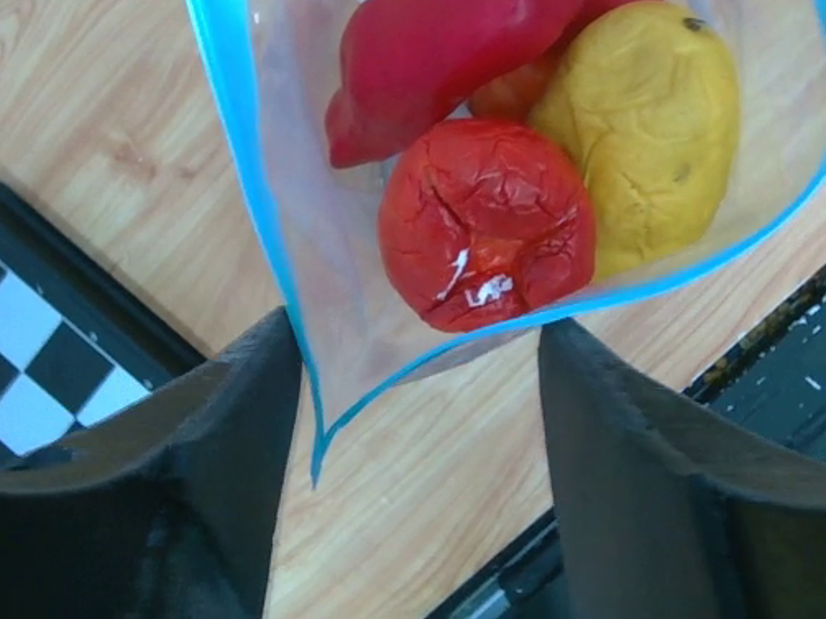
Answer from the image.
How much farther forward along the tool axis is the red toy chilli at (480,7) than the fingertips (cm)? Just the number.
7.9
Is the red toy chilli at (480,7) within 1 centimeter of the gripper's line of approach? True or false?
false
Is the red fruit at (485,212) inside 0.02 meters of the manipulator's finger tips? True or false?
false
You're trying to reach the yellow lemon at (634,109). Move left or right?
right
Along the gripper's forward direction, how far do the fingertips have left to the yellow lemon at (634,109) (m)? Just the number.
0.061
